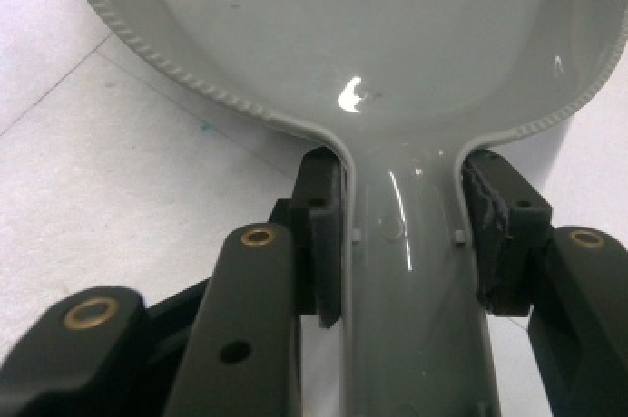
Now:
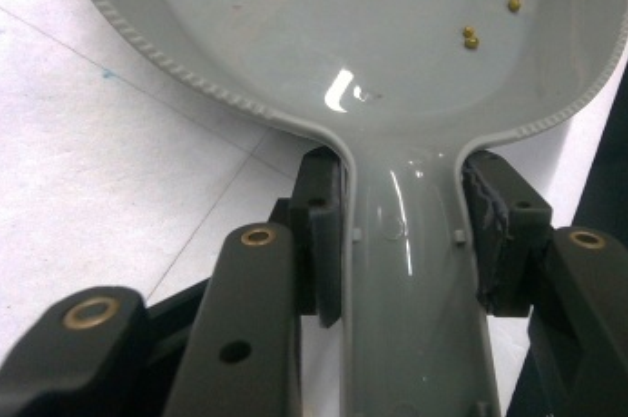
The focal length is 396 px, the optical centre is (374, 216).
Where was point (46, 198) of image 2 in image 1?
[153, 249]
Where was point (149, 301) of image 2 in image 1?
hidden
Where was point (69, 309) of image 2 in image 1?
on the gripper
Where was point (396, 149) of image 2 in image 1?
moved
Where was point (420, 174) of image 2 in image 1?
moved
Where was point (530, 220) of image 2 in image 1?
on the gripper
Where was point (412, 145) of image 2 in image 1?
moved
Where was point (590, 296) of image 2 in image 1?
on the gripper
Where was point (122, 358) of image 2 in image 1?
on the gripper
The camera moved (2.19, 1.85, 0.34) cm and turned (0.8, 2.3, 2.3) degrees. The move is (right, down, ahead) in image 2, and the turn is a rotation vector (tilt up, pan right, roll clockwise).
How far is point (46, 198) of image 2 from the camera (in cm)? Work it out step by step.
In image 1: (153, 249)
Lens distortion: small
Corrected for the turn = (153, 249) rotated by (-0.8, -2.3, -2.3) degrees = (133, 265)
Disparity in x = 133 - 46 = 87 px
Pixels from centre = 133 - 374 = -241 px
Depth = (focal length × move right - pixels from centre × move ahead) / disparity = (396 × 2.19 - (-241) × 0.34) / 87 = (867.24 - (-81.94)) / 87 = 949.18 / 87 = 10.9 cm
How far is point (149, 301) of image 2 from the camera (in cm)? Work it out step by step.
In image 1: hidden, so can't triangulate
Depth by eye ≈ 10.4 cm
